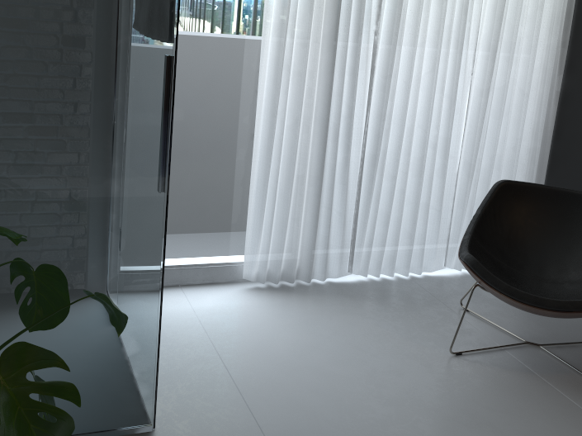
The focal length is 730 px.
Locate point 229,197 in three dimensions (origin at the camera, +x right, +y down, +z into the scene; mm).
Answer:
(-315, -105, 3762)

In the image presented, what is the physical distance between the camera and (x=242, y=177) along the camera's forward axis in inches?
148

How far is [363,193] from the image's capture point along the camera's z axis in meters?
3.91

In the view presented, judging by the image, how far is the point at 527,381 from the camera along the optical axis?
10.3ft

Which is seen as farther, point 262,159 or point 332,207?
point 332,207

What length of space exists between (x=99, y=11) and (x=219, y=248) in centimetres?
193

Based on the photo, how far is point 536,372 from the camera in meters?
3.22

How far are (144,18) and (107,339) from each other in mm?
1030

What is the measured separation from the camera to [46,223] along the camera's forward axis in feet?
7.24

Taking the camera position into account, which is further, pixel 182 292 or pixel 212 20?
pixel 182 292

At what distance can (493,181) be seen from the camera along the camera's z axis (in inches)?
165

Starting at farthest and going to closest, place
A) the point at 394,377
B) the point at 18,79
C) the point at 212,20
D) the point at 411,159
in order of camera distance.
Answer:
the point at 411,159
the point at 212,20
the point at 394,377
the point at 18,79

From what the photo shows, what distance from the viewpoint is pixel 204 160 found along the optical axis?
365cm

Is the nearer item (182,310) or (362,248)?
(182,310)

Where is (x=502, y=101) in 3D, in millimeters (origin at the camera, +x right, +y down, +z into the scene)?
(1175, -649, 4008)

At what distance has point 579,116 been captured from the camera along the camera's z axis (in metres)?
4.03

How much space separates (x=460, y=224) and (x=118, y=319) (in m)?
2.65

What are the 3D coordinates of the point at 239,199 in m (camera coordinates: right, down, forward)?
(-0.27, -0.10, 3.79)

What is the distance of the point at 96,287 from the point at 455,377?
5.17ft

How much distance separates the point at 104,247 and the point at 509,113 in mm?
2627

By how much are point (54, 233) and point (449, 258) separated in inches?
102

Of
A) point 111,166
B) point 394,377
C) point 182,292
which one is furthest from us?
point 182,292

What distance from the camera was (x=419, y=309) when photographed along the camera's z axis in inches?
147
